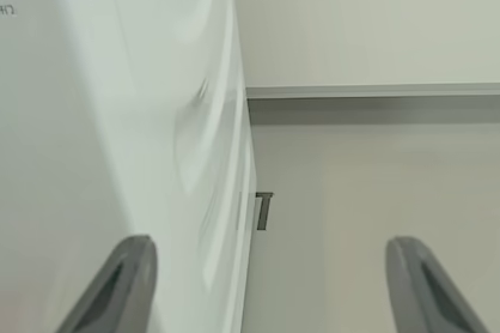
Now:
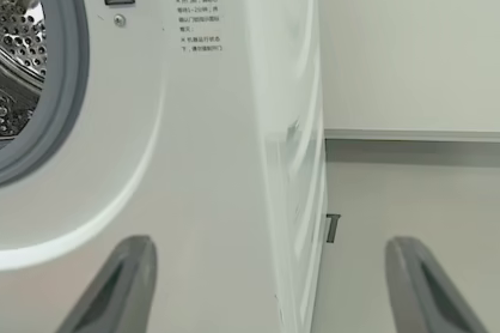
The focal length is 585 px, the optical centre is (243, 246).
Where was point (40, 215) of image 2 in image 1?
out of view
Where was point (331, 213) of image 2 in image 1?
[262, 192]
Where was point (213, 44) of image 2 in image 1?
out of view
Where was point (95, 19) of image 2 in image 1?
out of view
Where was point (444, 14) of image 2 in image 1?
out of view
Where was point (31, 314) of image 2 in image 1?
out of view
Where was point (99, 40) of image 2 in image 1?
out of view
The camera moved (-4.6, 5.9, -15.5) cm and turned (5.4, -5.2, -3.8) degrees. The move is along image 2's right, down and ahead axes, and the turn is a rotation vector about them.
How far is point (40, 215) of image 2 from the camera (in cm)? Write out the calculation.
In image 1: out of view, so can't triangulate
Depth ≈ 51.3 cm
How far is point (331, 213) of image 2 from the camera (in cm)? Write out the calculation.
In image 1: (262, 192)
Lens distortion: small
Without the rotation = (262, 192) rotated by (-5.4, 5.2, 3.8) degrees = (317, 250)
Shift in y = 250 - 213 = 37 px
Pixels from centre = 250 - 246 = 4 px
Depth = (focal length * move down - pixels from centre * move ahead) / shift = (585 * 5.9 - 4 * (-15.5)) / 37 = (3451.5 - (-62)) / 37 = 3513.5 / 37 = 95.0 cm
